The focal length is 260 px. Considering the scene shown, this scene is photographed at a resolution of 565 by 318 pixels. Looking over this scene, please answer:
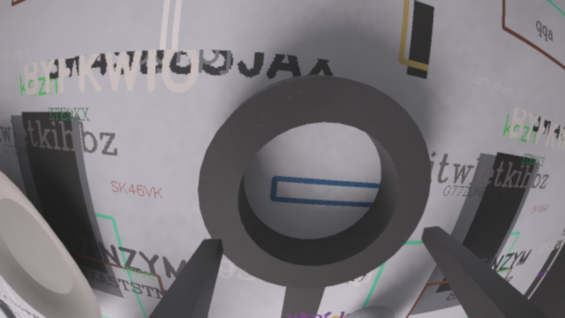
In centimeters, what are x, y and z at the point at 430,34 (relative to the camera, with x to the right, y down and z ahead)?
(7.8, -6.6, 11.1)

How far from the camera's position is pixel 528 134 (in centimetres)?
13.1

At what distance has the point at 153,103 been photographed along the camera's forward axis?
12.1 cm

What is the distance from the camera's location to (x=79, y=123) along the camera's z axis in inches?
4.82

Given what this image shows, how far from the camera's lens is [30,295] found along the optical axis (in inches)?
6.60

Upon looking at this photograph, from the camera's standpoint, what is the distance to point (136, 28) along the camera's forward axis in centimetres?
10.7

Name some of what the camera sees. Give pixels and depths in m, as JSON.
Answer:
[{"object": "plate", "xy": [40, 261], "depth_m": 0.160}]

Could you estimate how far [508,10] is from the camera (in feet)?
0.334

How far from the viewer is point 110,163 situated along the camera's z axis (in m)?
0.132

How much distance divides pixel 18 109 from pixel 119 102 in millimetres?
102

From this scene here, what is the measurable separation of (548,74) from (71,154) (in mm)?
344

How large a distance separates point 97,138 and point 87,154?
1.5 cm

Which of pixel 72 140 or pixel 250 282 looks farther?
pixel 250 282

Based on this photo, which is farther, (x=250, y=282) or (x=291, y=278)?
(x=250, y=282)

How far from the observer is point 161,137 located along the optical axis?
0.128 m

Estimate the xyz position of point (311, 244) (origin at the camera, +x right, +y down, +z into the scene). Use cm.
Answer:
(1.7, 5.0, 14.7)

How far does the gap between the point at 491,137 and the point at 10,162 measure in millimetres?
362
